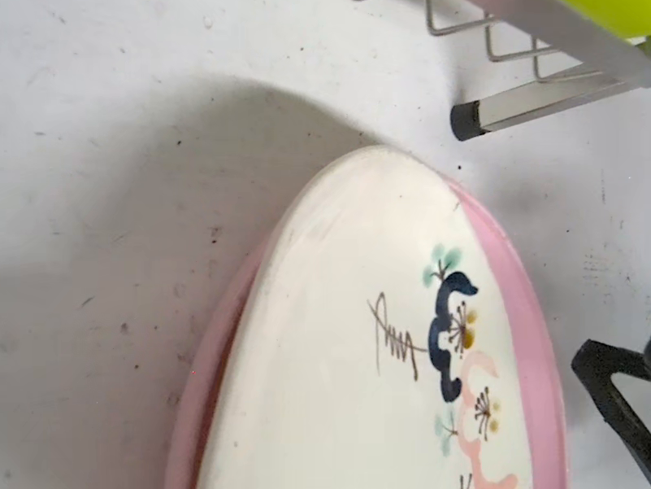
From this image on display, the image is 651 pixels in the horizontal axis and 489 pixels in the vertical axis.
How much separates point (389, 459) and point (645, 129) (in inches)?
15.40

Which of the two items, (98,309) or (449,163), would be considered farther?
(449,163)

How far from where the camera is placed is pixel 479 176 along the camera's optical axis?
28.9cm

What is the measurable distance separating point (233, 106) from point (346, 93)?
59 mm

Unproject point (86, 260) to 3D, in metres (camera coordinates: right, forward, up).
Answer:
(-0.062, 0.132, -0.004)

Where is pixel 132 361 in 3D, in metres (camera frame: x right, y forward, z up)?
(-0.052, 0.141, -0.030)

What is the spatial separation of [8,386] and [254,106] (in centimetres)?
11.1

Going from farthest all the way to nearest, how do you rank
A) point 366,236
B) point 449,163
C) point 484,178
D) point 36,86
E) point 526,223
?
1. point 526,223
2. point 484,178
3. point 449,163
4. point 366,236
5. point 36,86

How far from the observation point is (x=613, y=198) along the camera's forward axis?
0.416 m

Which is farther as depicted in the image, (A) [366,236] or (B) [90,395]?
(A) [366,236]

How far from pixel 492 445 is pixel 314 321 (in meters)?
0.122

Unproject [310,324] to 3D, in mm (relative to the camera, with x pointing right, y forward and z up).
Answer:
(-6, 152, -20)

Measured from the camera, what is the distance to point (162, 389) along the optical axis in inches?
5.77

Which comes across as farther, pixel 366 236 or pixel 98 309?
pixel 366 236

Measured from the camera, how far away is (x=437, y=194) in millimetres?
204

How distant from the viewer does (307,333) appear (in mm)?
151

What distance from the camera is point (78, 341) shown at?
0.129 m

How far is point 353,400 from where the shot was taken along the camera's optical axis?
16.9 centimetres

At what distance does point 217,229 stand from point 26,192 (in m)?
0.060

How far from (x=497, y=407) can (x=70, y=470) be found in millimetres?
175

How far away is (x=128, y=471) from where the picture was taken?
138 mm

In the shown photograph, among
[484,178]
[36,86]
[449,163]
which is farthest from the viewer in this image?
[484,178]

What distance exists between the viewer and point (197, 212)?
16.0 cm
